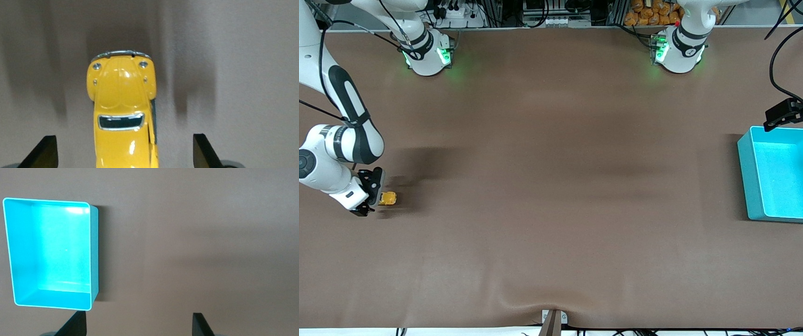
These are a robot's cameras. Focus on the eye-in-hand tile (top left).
The car at (123,118) sits 33 mm from the gripper's fingertips.
